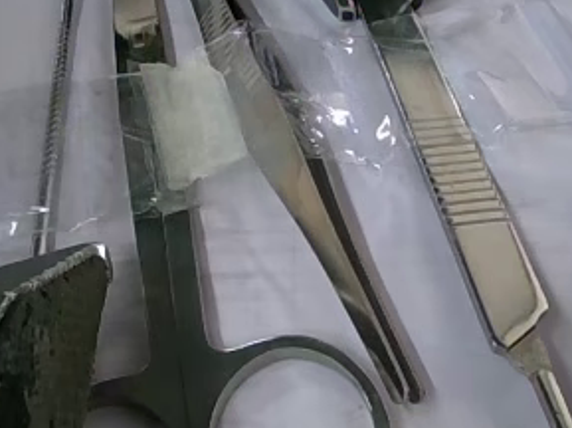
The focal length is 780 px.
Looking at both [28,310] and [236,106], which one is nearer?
[28,310]

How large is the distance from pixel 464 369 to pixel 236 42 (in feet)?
0.231

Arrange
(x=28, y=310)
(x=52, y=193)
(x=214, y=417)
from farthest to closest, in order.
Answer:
1. (x=52, y=193)
2. (x=214, y=417)
3. (x=28, y=310)

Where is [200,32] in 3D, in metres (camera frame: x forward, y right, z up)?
(0.140, -0.015, 0.032)

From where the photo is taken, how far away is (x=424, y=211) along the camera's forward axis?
0.367 ft

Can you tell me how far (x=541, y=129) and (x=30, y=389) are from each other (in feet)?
0.277

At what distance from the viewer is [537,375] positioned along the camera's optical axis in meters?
0.096

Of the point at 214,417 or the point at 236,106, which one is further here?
the point at 236,106

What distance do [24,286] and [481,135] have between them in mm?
73

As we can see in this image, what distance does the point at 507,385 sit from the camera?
0.095 metres

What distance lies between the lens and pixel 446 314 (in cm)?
10.2

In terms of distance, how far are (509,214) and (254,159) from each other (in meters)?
0.039

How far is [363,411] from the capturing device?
0.095 meters

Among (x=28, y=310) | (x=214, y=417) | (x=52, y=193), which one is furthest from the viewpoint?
(x=52, y=193)

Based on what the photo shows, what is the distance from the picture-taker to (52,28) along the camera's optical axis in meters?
0.145

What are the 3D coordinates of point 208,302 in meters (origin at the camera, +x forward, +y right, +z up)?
(0.105, -0.010, -0.012)

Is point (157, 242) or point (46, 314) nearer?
point (46, 314)

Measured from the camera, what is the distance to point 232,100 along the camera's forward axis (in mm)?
128

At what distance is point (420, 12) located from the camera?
13.9 cm

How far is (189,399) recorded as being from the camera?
0.098 m

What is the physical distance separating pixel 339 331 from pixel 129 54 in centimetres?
6.4

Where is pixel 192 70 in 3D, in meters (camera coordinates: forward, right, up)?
(0.133, -0.016, 0.024)
